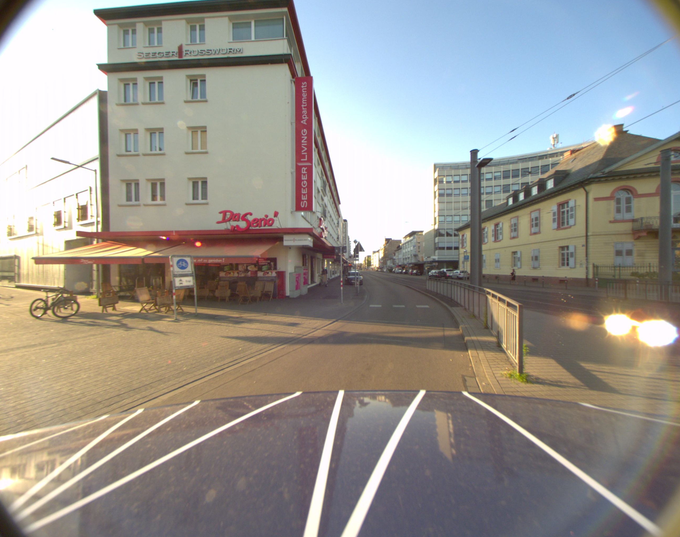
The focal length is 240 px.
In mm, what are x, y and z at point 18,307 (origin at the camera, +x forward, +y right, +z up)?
(11671, -15578, -1904)

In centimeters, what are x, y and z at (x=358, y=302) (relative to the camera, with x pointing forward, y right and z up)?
(1208, 89, -172)

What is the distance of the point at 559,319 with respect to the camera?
7377mm

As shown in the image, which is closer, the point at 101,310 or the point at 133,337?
the point at 133,337

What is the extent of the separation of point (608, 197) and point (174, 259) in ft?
99.6

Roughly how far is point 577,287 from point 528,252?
27.2ft

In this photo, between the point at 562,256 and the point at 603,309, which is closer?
the point at 603,309

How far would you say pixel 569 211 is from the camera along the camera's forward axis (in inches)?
939

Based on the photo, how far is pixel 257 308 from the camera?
10.7 meters

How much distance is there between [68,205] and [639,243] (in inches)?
1628

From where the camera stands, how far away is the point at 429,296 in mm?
13781

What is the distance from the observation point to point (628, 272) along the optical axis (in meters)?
18.9

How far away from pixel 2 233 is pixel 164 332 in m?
32.5

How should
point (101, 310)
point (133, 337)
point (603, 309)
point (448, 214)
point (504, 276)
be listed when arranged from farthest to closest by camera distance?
1. point (448, 214)
2. point (504, 276)
3. point (101, 310)
4. point (603, 309)
5. point (133, 337)

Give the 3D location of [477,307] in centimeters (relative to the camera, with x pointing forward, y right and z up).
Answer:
(673, 385, -111)

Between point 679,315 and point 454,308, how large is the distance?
709 cm

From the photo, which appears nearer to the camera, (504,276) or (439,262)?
(504,276)

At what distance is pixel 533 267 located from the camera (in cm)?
2637

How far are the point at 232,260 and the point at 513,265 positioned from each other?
32.8 metres

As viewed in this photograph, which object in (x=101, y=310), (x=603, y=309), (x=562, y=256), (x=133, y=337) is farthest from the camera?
(x=562, y=256)

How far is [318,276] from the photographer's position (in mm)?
22759

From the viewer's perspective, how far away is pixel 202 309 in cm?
1044

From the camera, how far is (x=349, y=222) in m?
65.1
